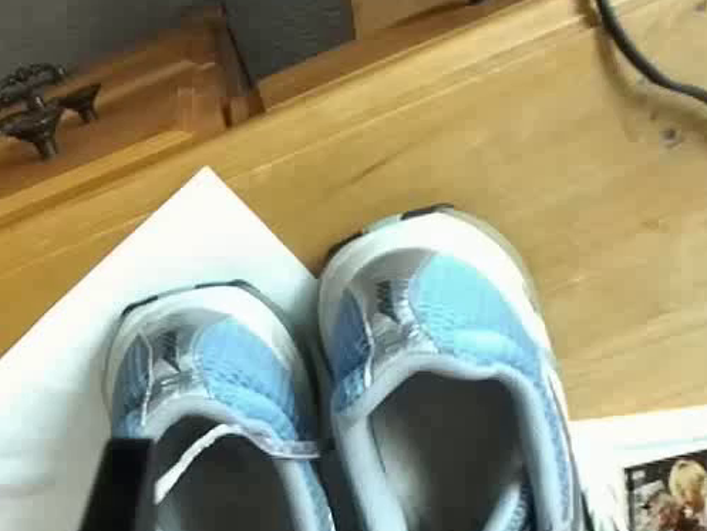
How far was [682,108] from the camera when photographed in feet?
1.43

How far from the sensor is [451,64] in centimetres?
42.1

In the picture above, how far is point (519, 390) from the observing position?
0.36 metres

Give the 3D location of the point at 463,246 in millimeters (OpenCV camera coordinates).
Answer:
(39, -6, 392)

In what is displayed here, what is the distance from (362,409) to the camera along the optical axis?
34.1 cm

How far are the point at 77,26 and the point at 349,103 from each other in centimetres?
76.7

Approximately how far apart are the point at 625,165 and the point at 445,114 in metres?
0.08

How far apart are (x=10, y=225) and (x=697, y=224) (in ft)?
0.93

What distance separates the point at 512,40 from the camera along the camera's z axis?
0.42 m

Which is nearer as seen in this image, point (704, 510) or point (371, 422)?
point (371, 422)

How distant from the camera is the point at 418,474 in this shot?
1.299 feet

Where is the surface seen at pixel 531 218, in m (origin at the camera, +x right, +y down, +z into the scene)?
(0.071, -0.018, 0.440)

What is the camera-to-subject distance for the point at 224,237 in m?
0.42

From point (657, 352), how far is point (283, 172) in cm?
18.3

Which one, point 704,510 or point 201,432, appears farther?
point 704,510

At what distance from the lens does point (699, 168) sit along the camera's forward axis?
445 millimetres

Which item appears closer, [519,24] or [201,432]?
[201,432]

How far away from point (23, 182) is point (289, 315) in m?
0.14

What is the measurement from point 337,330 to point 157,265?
0.09 metres

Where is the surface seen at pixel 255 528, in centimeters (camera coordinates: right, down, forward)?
(-3.8, 10.2, 39.7)

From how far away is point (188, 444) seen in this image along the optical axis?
34.6 centimetres
